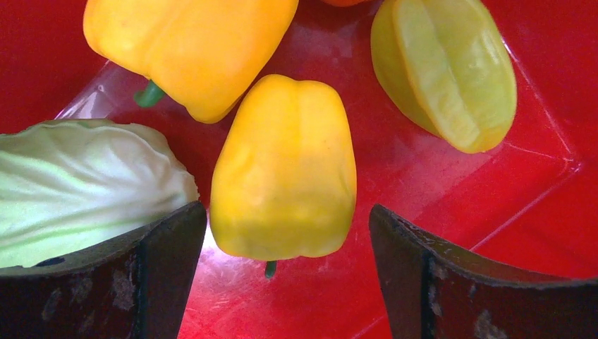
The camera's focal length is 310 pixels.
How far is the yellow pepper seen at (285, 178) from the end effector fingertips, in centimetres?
2.8cm
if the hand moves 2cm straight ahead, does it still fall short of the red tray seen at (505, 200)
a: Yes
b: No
a
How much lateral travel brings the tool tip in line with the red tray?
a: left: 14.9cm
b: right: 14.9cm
b
